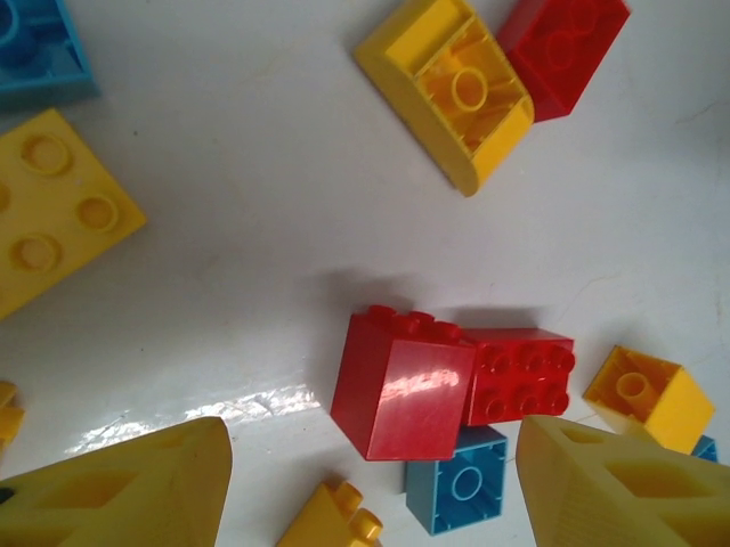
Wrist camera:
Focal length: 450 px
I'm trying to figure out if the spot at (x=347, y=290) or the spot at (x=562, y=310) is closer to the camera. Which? The spot at (x=347, y=290).
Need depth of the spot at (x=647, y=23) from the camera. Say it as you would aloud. Twenty centimetres.
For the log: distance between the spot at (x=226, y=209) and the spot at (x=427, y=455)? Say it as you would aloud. Ten centimetres.
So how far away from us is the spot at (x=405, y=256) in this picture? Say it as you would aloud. Sixteen centimetres.
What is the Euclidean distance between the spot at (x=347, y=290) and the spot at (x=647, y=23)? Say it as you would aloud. Eighteen centimetres.
